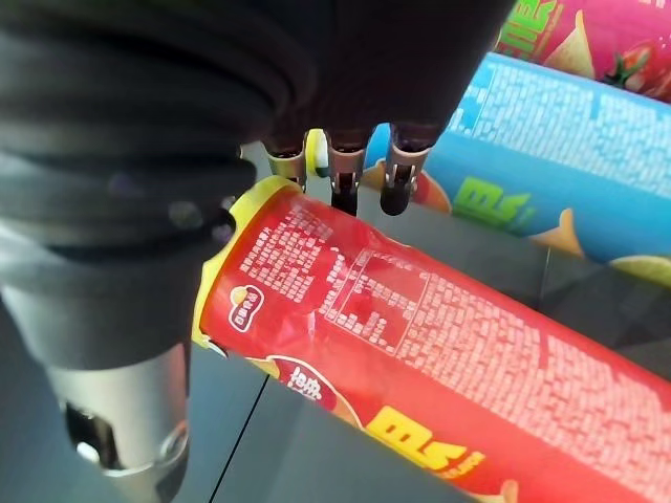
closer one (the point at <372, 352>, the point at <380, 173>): the point at <372, 352>
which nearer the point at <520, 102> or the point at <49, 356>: the point at <49, 356>
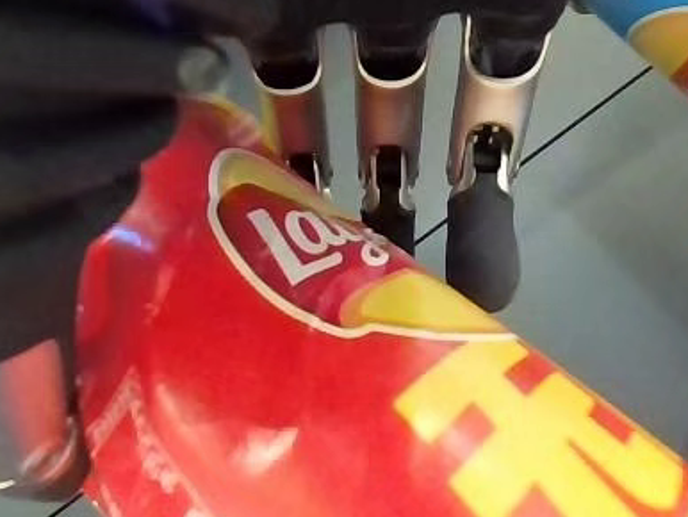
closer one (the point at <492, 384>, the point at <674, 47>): the point at <492, 384>
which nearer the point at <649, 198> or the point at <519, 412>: the point at <519, 412>
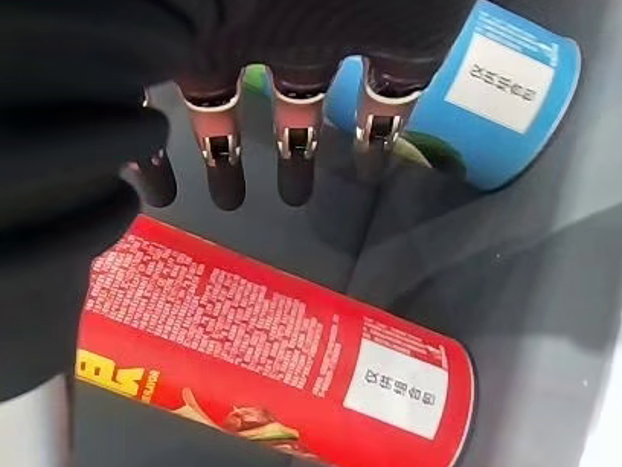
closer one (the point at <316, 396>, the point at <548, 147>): the point at <316, 396>
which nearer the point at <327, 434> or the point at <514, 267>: the point at <327, 434>
